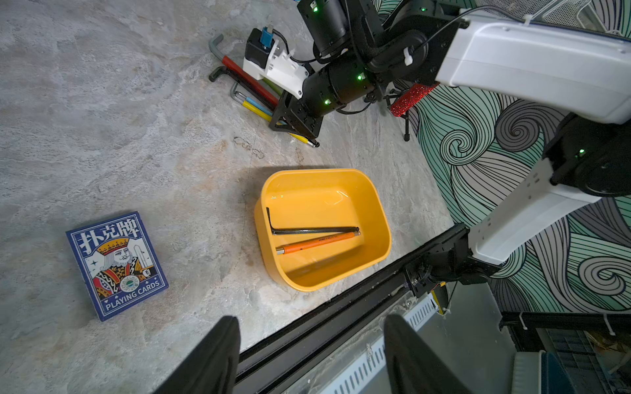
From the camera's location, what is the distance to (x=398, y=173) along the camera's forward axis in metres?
0.623

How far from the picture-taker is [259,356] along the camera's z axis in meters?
0.294

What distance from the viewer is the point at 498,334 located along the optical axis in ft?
2.085

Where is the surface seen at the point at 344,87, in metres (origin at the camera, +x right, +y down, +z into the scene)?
(0.047, -0.148, 0.306)

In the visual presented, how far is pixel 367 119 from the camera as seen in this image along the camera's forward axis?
625 millimetres

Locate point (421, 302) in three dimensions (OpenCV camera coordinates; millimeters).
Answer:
(249, 215, 496)

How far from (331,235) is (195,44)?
0.404m

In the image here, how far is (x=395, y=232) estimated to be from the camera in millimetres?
531

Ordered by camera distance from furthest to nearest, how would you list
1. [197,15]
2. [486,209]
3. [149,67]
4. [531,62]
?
[486,209]
[197,15]
[149,67]
[531,62]

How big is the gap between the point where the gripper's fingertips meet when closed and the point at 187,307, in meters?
0.237

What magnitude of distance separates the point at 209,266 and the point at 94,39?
335 mm

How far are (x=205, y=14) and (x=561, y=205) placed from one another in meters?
0.652

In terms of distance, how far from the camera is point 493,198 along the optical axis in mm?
686

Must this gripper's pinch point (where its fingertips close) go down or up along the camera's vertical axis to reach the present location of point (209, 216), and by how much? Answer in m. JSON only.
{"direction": "up", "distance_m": 0.030}

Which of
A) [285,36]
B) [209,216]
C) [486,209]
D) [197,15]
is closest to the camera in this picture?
[209,216]

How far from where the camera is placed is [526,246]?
2.058 ft

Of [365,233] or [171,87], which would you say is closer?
[171,87]

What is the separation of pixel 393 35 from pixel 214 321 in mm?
387

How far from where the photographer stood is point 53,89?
262 mm

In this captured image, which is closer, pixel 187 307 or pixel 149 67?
pixel 187 307

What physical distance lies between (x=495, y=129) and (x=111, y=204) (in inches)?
35.39

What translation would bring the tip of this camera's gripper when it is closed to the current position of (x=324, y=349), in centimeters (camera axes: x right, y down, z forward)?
(2.0, 16.7, 24.9)

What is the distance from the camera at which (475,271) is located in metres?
0.433

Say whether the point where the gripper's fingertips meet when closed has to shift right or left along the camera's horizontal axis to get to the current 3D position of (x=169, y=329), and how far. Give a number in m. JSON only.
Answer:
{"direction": "left", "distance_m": 0.162}

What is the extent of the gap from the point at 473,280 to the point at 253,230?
442mm

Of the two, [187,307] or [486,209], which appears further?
[486,209]

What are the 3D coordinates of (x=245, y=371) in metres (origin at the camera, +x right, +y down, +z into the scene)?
(-0.084, 0.205, 0.281)
